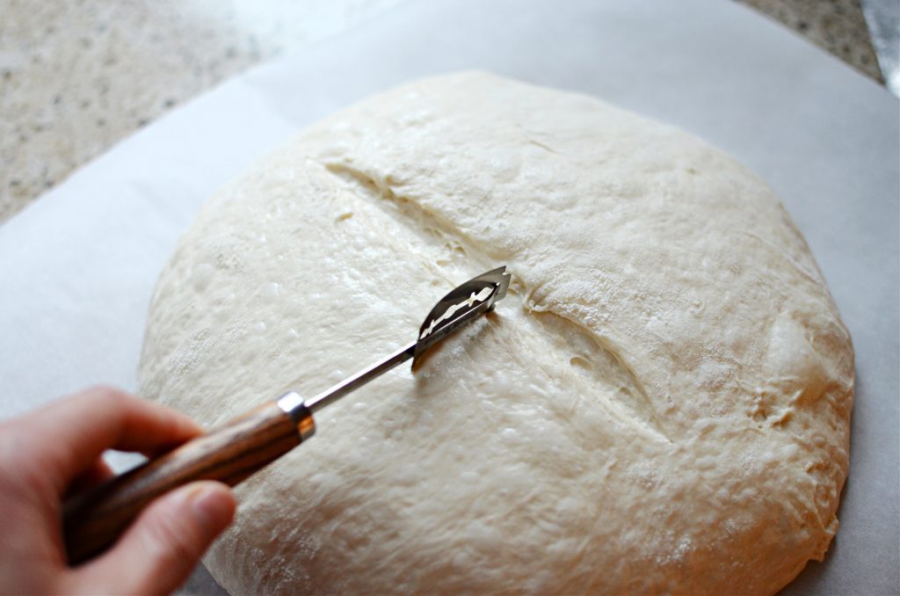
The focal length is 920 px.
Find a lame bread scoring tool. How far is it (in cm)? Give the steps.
Position in the image: (254, 432)
Endpoints: (67, 541), (506, 288)
Size in pixels = sqrt((506 - 67)^2 + (541 - 288)^2) = 507 px
Physical size ≈ 12.9 cm
Distance from the camera = focal length * physical size / size in pixels = 920 * 12.9 / 507 = 23.4 cm
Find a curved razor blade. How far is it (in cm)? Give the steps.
Position in the image: (460, 308)
Endpoints: (412, 357), (508, 272)
Size in pixels = sqrt((508 - 412)^2 + (357 - 272)^2) = 128 px
Physical size ≈ 4.1 cm
Distance from the camera = focal length * physical size / size in pixels = 920 * 4.1 / 128 = 29.5 cm
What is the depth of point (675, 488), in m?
0.283
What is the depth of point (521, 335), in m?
0.305
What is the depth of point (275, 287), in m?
0.321
